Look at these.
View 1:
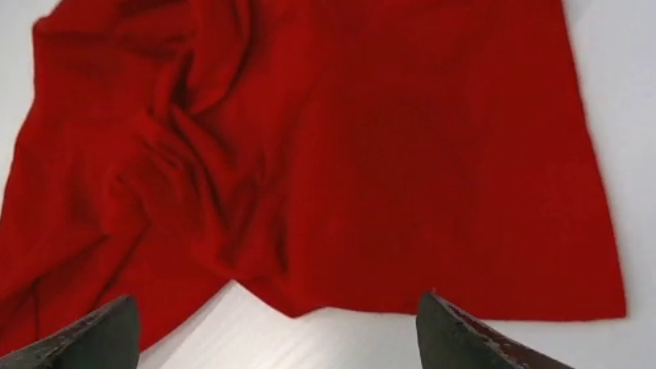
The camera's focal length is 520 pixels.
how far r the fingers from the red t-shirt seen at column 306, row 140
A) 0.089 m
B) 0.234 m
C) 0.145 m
C
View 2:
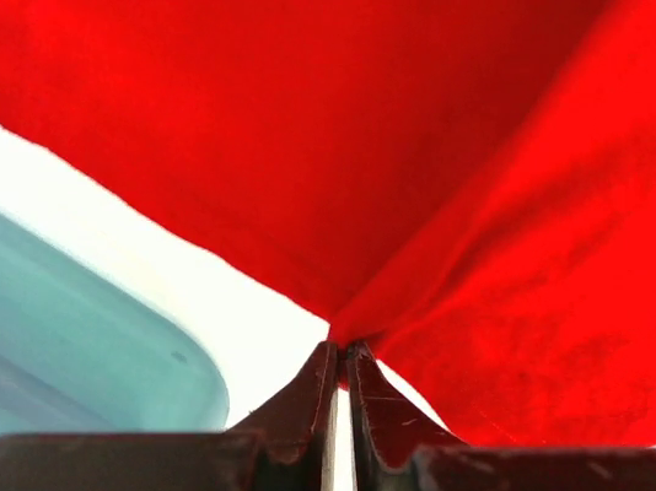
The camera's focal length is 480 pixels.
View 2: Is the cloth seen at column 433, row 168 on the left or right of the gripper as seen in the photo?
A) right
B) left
A
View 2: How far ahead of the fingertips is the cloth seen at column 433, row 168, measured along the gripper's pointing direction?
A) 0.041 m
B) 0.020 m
B
